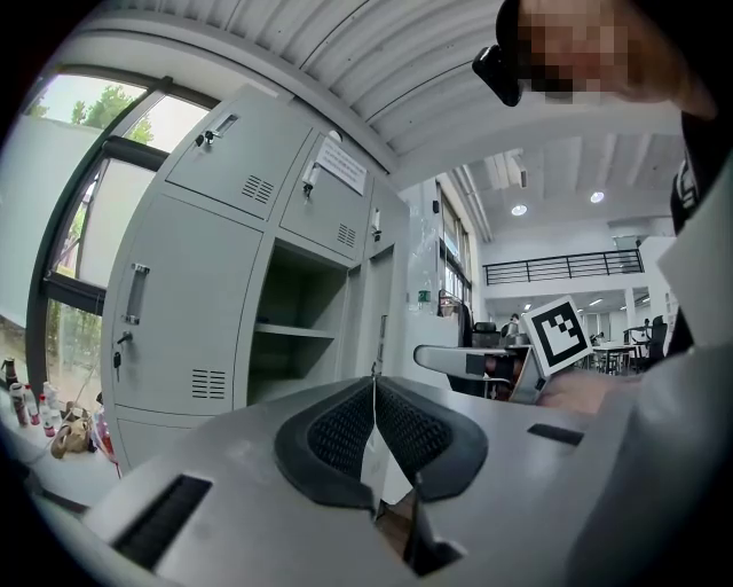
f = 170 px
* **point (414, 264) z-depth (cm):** 87
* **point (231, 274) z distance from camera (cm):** 30
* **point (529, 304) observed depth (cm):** 452
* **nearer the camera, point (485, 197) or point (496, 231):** point (485, 197)
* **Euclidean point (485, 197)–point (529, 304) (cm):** 377
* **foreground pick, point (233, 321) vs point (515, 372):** point (515, 372)
